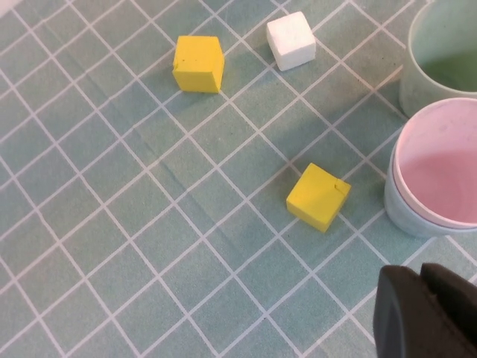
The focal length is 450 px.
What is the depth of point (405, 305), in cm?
9.2
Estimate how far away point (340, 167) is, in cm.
37.4
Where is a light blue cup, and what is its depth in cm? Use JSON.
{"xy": [405, 218], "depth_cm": 29.8}
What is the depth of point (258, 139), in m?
0.391
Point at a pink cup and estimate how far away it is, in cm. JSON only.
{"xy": [434, 165], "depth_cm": 34.5}
